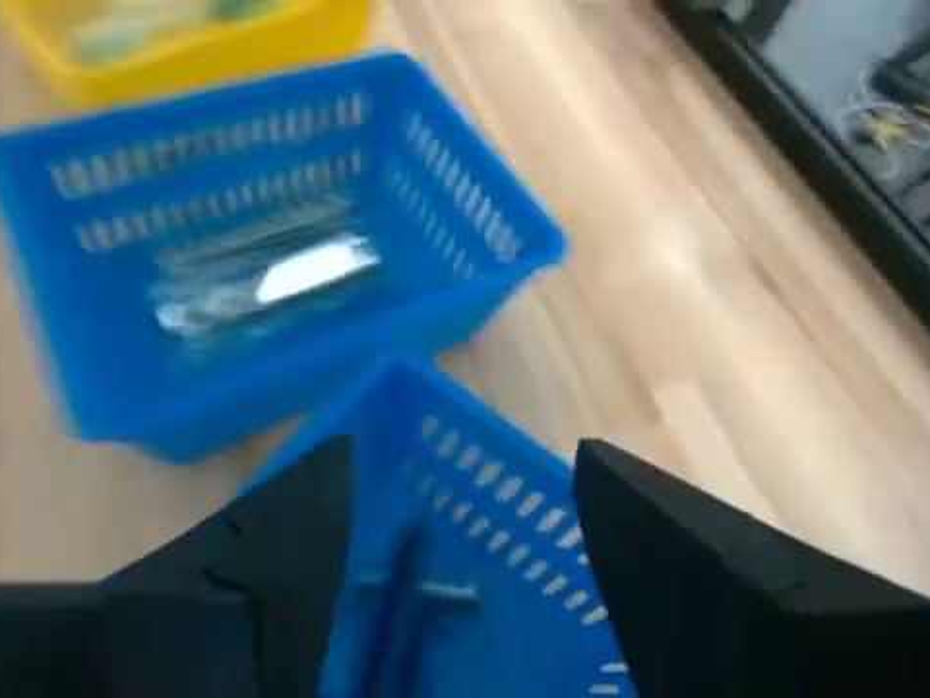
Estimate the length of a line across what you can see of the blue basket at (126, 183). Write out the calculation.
True size ≈ 15.2 cm
Edges: (35, 318), (496, 156)
Apparent size = √((496 - 35)² + (318 - 156)²) = 489 px
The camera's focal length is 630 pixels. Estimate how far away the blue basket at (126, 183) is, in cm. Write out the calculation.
Depth = focal length × true size / apparent size = 630 × 15.2 / 489 = 19.6 cm
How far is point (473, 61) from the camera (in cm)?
34.2
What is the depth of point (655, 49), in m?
0.378
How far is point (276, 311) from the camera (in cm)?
23.0
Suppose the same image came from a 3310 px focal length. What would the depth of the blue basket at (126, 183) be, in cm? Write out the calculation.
Depth = focal length × true size / apparent size = 3310 × 15.2 / 489 = 102.9 cm
